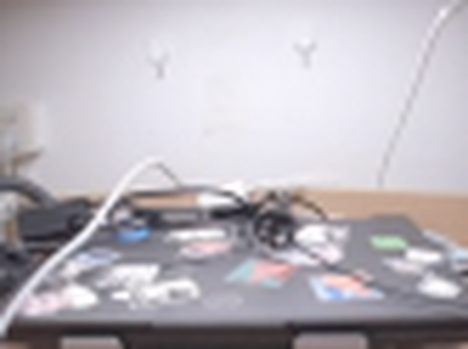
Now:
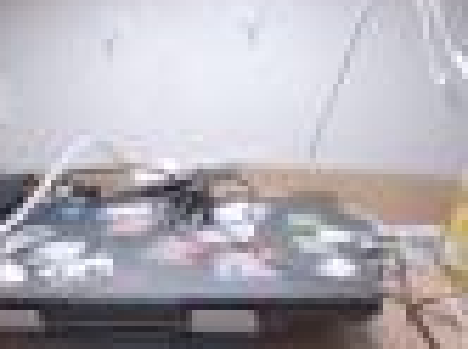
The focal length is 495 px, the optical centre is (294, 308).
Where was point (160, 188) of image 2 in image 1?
[229, 211]
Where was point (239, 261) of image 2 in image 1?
[336, 283]
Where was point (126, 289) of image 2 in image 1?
[219, 312]
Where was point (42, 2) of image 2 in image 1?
[86, 22]
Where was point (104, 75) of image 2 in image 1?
[155, 99]
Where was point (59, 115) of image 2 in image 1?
[107, 140]
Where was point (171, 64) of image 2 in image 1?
[226, 87]
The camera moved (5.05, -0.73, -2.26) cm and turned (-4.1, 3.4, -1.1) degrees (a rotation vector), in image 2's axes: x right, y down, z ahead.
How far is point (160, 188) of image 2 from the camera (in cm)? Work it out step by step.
Same point in image 1: (229, 211)
Lens distortion: too large to triangulate
Depth by eye ≈ 50.2 cm
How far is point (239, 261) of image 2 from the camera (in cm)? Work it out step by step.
Same point in image 1: (336, 283)
Lens distortion: small
Without the rotation = (336, 283) rotated by (4.1, -3.4, 1.1) degrees = (307, 248)
Parallax in x = 307 - 239 = 68 px
Pixels from centre = 307 - 294 = 13 px
Depth = (focal length · move right - pixels from centre · move ahead) / parallax = (495 · 5.05 - 13 · (-2.26)) / 68 = (2499.75 - (-29.38)) / 68 = 2529.13 / 68 = 37.2 cm
